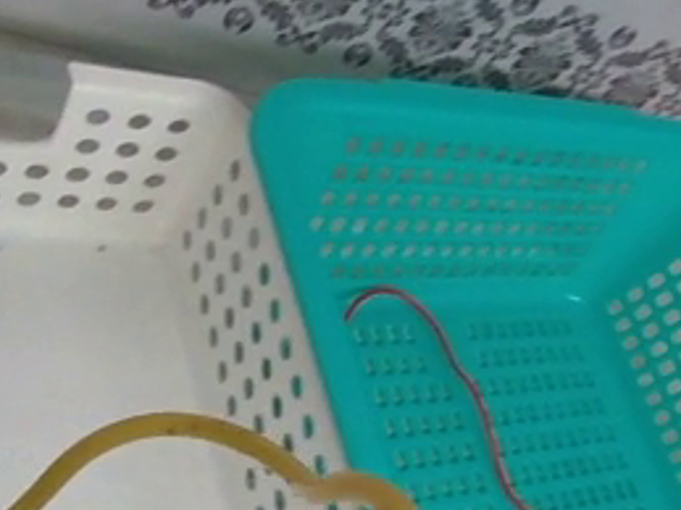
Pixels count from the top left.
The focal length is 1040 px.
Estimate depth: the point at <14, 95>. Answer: 36.5 cm
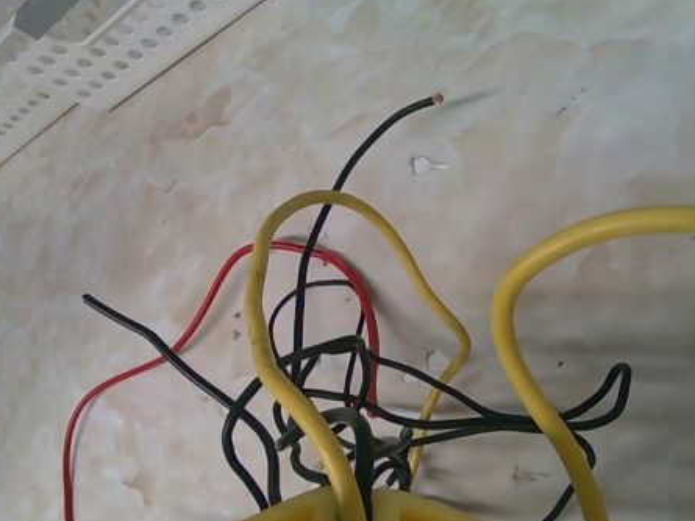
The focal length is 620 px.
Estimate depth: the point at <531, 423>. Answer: 16.0 cm
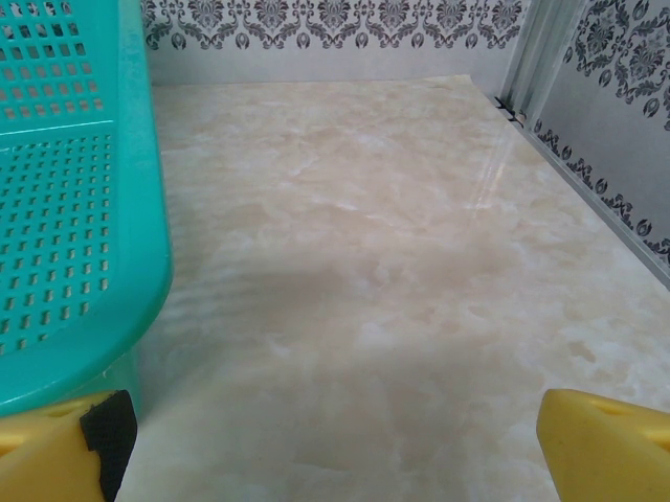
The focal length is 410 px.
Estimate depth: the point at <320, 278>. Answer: 24.1 cm
